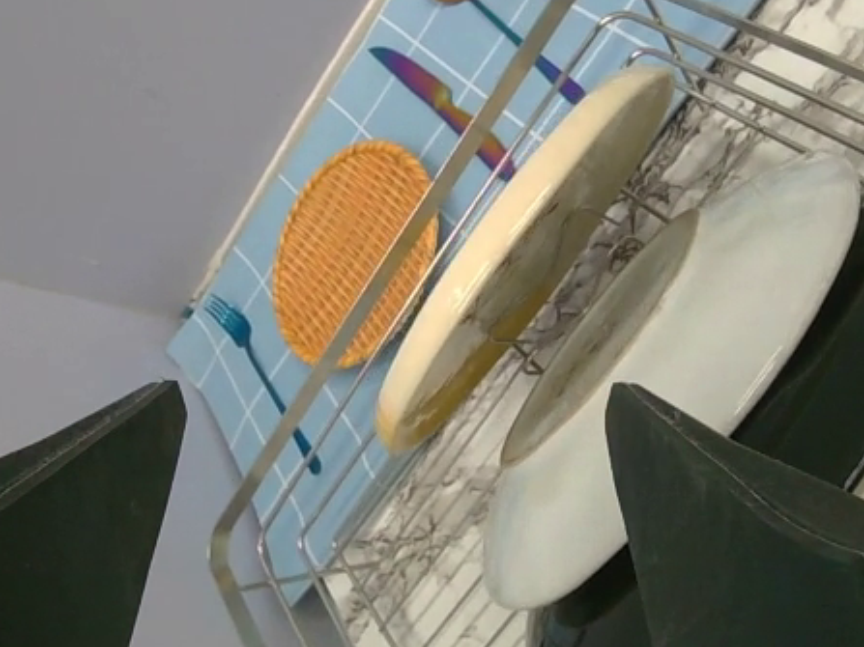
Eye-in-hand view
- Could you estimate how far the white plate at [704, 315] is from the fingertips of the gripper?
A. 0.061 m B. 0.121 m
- B
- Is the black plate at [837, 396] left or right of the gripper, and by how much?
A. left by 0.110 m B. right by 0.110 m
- B
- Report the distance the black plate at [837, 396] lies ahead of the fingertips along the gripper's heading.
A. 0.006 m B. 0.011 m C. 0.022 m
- C
